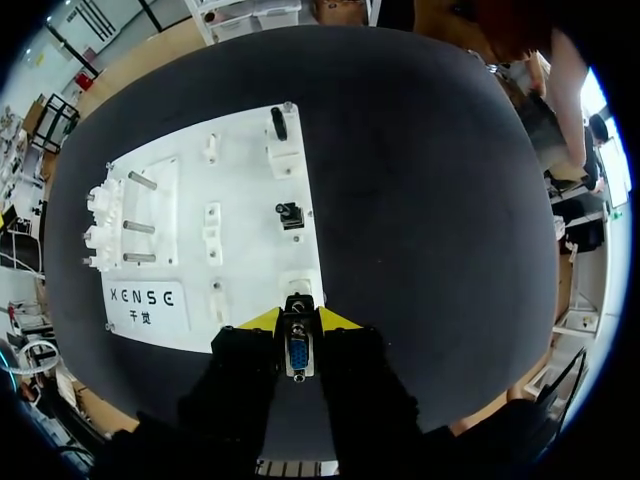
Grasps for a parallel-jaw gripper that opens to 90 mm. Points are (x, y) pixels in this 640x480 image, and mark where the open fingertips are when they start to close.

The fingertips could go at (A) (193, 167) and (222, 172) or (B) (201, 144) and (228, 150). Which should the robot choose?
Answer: B

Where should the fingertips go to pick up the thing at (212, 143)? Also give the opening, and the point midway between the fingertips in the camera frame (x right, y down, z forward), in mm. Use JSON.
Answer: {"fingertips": [[202, 148], [227, 147]], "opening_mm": 31, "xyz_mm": [-98, -90, 194]}

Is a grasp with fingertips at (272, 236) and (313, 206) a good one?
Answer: Yes

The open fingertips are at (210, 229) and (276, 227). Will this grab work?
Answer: No

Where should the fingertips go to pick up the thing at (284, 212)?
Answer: [[268, 221], [316, 217]]

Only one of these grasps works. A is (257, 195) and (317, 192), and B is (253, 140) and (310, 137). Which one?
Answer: B

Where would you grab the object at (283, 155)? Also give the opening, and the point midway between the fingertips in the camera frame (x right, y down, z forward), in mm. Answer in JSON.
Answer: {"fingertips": [[263, 145], [303, 126]], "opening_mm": 39, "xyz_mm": [-22, -85, 170]}

